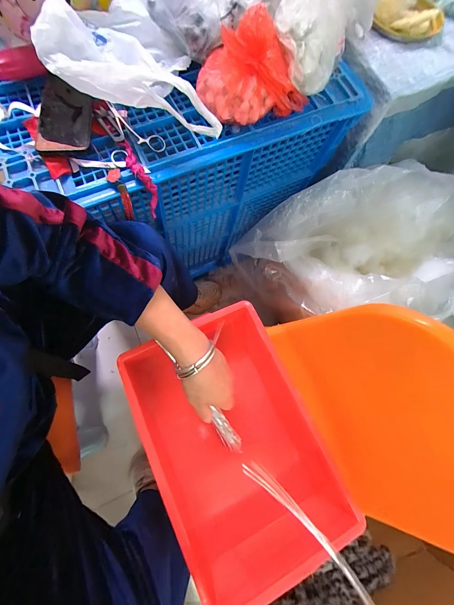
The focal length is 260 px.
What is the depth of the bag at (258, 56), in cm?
39.5
